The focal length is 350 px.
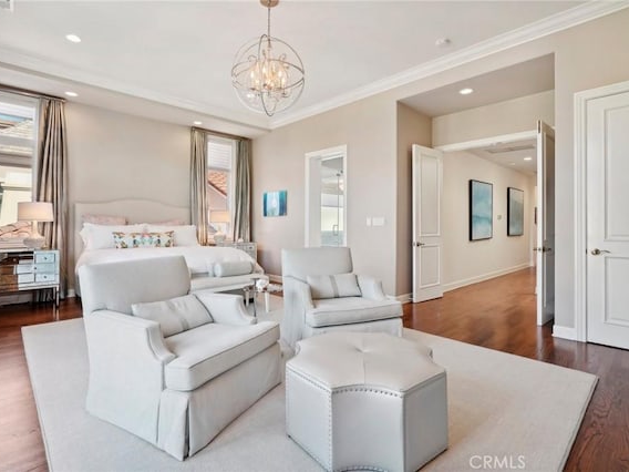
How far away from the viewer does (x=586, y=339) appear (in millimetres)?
3379

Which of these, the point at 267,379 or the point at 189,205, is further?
the point at 189,205

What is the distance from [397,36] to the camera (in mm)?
3696

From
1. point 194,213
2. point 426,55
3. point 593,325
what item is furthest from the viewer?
point 194,213

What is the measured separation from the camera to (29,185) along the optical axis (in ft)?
15.7

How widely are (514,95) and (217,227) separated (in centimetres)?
537

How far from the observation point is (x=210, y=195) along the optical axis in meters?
6.90

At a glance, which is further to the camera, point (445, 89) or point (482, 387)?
point (445, 89)

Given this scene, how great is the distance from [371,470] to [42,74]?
17.7ft

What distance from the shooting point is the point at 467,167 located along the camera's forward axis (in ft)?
22.2

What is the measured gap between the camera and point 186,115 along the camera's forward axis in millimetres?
5800

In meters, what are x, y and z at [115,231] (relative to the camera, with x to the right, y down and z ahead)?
(-2.88, -0.07, 4.93)

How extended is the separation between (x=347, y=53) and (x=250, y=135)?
11.4 feet

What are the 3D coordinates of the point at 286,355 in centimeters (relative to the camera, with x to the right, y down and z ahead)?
(-24, 100, 292)

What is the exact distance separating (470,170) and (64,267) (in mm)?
7153

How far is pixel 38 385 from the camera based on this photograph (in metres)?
2.30

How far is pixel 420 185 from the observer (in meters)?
5.10

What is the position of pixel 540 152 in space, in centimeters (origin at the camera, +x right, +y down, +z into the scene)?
(245, -91, 387)

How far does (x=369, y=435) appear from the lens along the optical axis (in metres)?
1.52

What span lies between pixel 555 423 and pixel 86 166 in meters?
6.20

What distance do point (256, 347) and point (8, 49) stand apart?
15.0ft

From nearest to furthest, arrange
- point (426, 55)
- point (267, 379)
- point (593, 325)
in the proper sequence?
point (267, 379), point (593, 325), point (426, 55)

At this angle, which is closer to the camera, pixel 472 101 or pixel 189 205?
pixel 472 101
